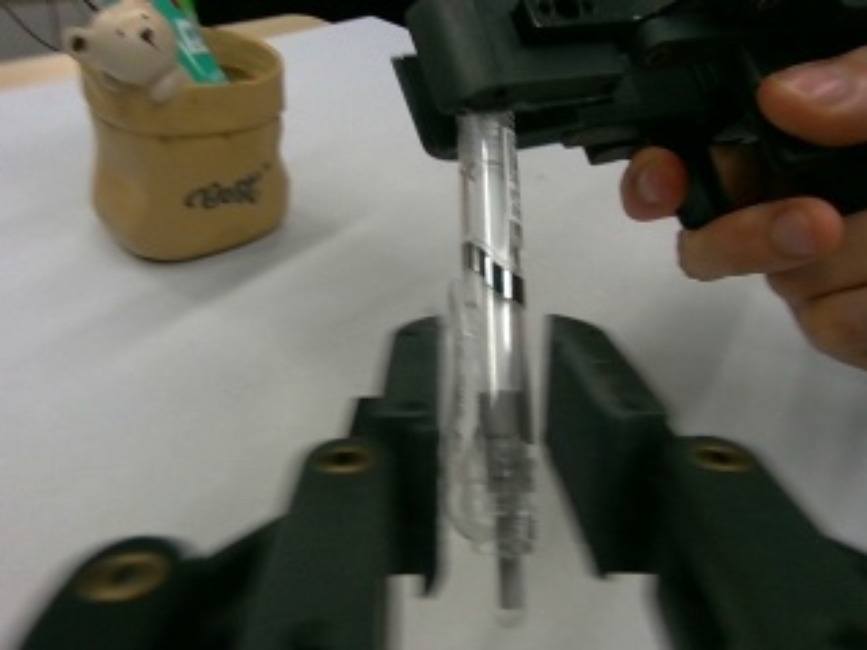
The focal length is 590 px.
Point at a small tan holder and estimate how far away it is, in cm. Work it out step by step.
Pixel: (191, 180)
Edge pixels: (97, 153), (280, 137)
Apparent size = sqrt((280 - 97)**2 + (153 - 137)**2) = 184 px
Physical size ~ 7.3 cm
Distance = focal length * physical size / apparent size = 590 * 7.3 / 184 = 23.4 cm
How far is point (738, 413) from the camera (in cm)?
24.3
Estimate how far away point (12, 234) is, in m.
0.260
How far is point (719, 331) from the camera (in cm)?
28.2
